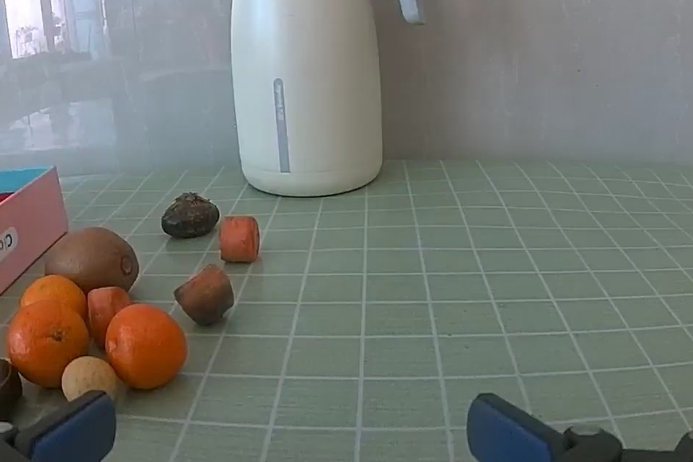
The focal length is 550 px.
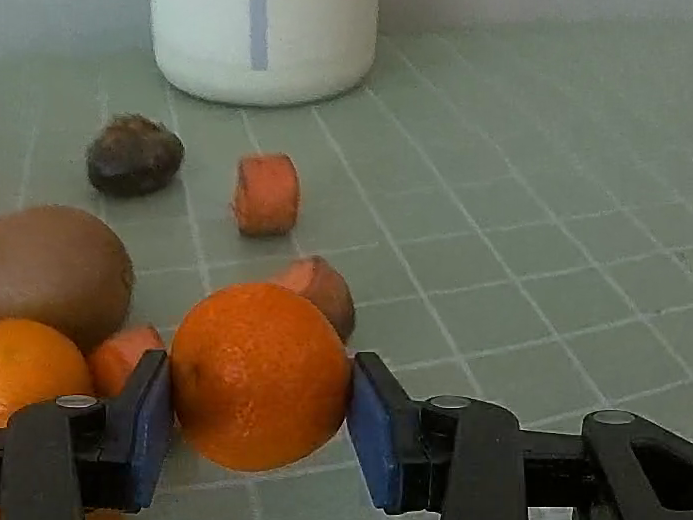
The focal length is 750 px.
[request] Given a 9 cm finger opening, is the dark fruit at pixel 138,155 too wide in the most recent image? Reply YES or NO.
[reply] NO
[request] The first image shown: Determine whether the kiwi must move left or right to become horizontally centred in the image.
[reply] right
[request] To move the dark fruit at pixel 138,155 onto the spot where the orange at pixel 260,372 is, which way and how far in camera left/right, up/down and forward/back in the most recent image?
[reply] right: 5.2 cm / down: 4.6 cm / back: 18.8 cm
